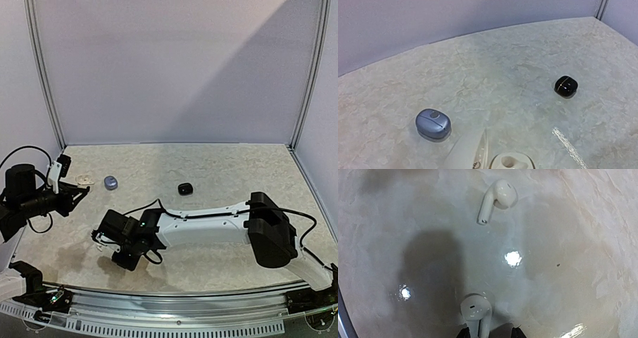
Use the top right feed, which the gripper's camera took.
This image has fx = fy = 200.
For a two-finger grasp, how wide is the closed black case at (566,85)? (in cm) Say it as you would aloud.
five centimetres

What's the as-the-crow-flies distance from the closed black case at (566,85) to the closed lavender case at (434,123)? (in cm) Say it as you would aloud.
twenty-eight centimetres

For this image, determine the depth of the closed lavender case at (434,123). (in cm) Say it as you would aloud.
thirty-two centimetres

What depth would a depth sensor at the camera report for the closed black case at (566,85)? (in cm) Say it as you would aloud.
forty-two centimetres

